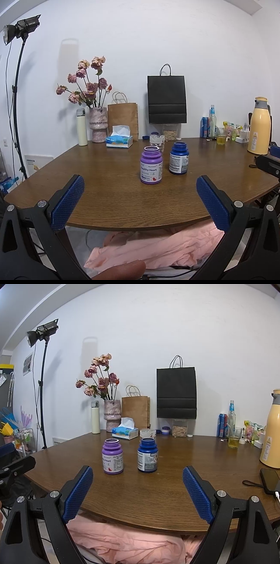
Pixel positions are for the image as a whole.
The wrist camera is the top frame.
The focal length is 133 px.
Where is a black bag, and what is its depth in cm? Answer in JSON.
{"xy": [167, 100], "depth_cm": 82.5}
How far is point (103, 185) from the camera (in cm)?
35.6
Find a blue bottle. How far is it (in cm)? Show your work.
Position in the image: (178, 158)
Edge pixels: (178, 175), (180, 142)
Size in pixels = √((180 - 178)² + (175 - 142)²) = 33 px
Physical size ≈ 10.7 cm
Depth = focal length × physical size / size in pixels = 133 × 10.7 / 33 = 43.1 cm
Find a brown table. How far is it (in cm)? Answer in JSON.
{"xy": [119, 194], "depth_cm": 31.3}
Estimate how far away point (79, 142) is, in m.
0.791
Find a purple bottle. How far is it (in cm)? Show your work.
Position in the image: (151, 165)
Edge pixels: (140, 164), (163, 164)
Size in pixels = 163 - 140 = 23 px
Physical size ≈ 6.1 cm
Depth = focal length × physical size / size in pixels = 133 × 6.1 / 23 = 35.3 cm
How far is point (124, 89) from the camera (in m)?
0.922
